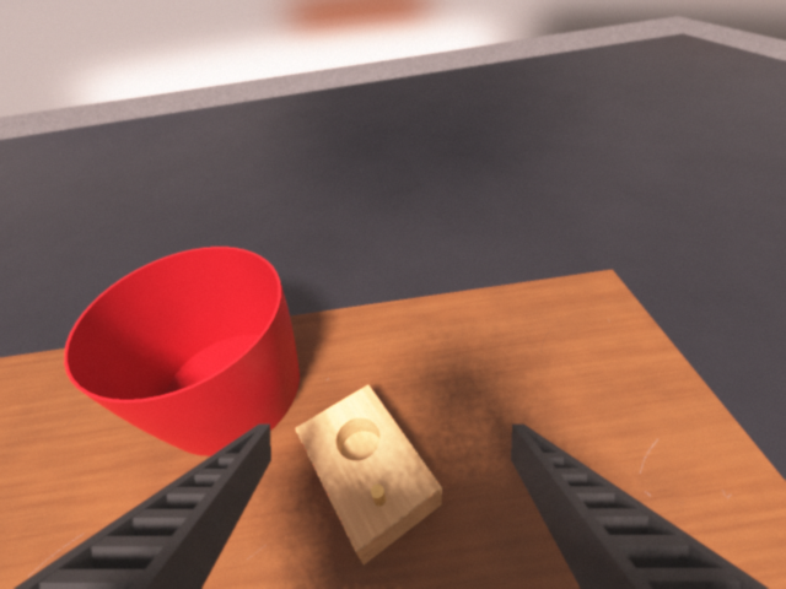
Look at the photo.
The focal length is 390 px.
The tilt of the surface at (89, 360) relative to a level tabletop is 86 deg.
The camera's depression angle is 45 deg.
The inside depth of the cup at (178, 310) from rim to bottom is 7 centimetres.
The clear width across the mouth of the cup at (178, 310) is 9 centimetres.
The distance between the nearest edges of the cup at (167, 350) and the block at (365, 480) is 2 centimetres.
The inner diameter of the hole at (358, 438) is 2 centimetres.
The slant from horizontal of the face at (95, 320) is 88 deg.
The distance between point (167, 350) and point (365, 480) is 14 centimetres.
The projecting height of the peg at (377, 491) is 1 centimetre.
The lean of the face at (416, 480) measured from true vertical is 90 deg.
